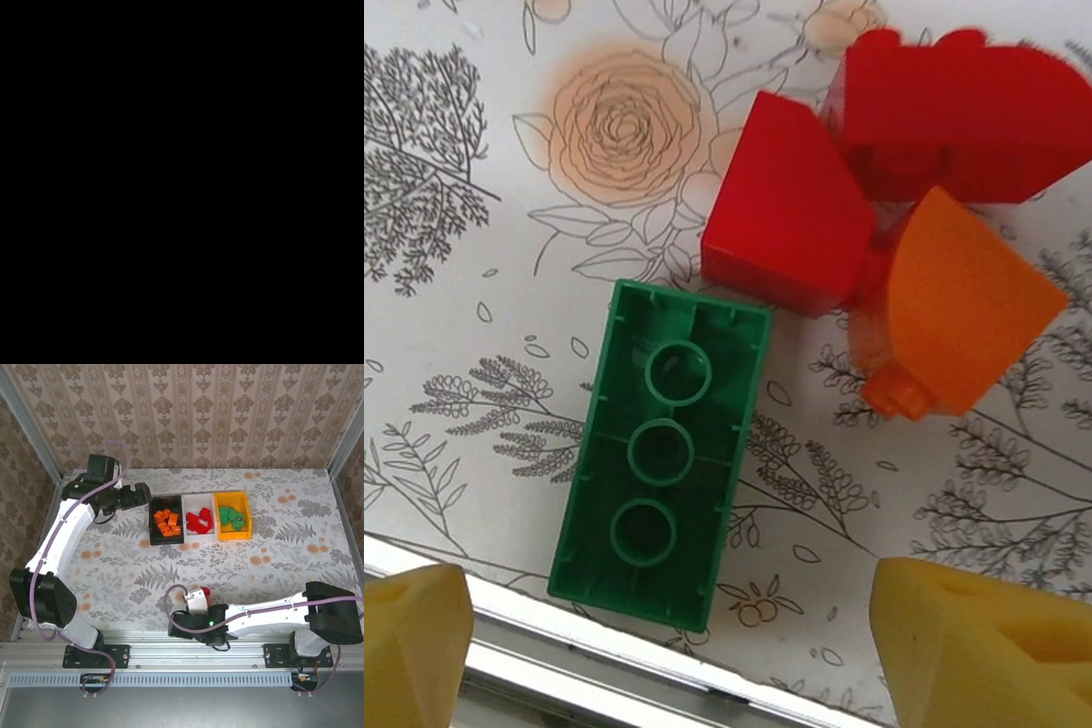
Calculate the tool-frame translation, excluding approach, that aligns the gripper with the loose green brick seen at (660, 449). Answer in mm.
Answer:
Left: 2 millimeters, then up: 4 millimeters.
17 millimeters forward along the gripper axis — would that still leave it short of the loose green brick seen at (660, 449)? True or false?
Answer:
True.
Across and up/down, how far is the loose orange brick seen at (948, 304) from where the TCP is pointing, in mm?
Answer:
Right: 50 millimeters, then up: 37 millimeters.
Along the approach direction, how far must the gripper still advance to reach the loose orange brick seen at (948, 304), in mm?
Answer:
Approx. 30 millimeters.
